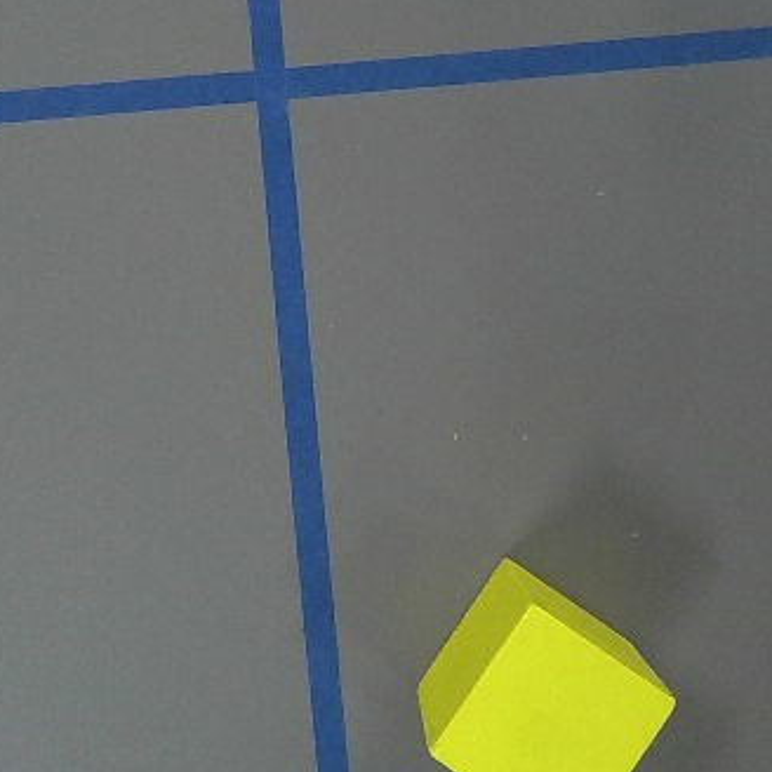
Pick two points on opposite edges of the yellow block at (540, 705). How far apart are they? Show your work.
Real size ≈ 6.6 cm
Edge pixels: (445, 640), (634, 769)
Size in the image = √((634 - 445)² + (769 - 640)²) = 229 px
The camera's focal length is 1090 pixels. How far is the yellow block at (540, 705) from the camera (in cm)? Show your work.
Distance from the camera = focal length × real size / size in the image = 1090 × 6.6 / 229 = 31.4 cm
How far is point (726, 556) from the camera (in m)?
0.348
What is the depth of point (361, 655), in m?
0.345
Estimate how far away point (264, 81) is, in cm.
34.5
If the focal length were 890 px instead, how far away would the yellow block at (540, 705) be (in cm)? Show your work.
Distance from the camera = focal length × real size / size in the image = 890 × 6.6 / 229 = 25.7 cm
